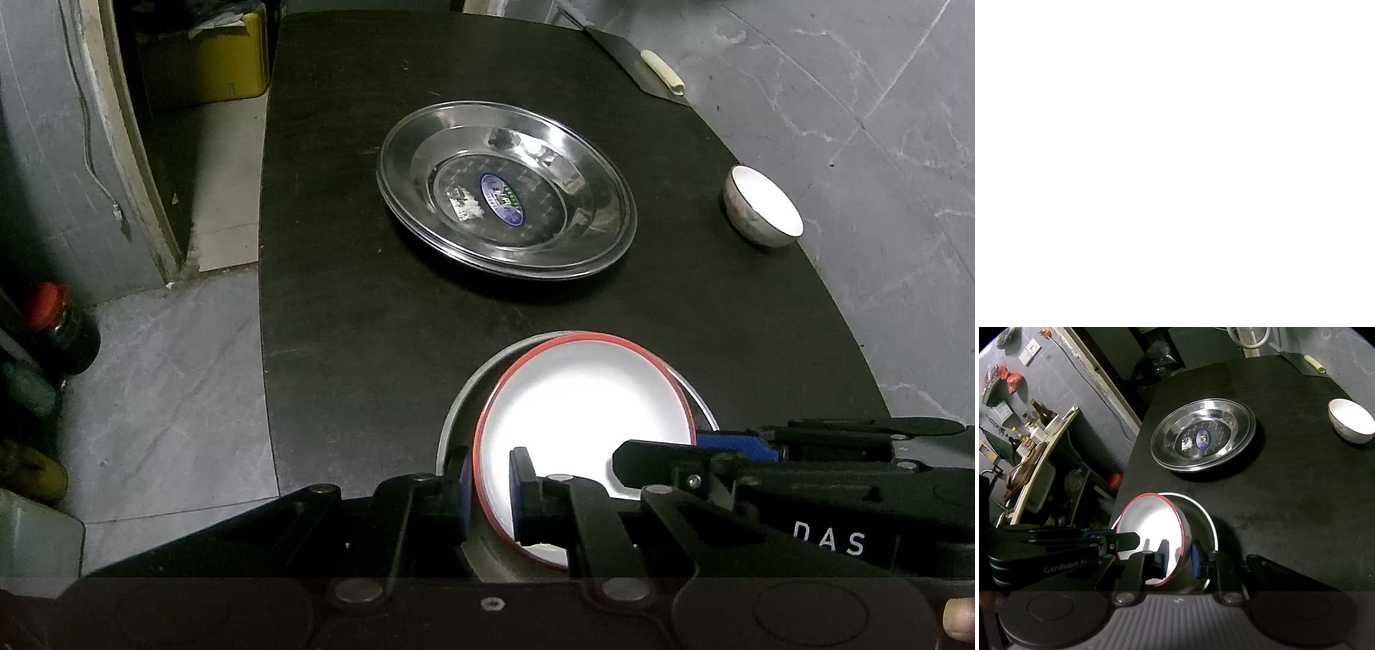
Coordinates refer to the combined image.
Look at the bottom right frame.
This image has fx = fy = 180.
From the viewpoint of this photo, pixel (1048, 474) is 82.8 centimeters away.
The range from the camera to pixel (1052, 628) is 3.2 centimeters.
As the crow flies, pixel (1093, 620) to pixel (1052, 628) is 1.4 centimeters.
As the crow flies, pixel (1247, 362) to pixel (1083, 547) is 58.9 centimeters.
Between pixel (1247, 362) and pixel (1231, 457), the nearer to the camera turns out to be pixel (1231, 457).
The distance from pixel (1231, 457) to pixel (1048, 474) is 101.3 centimeters.
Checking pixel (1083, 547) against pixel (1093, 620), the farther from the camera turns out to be pixel (1083, 547).
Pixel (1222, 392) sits 35.2 centimeters from the camera.
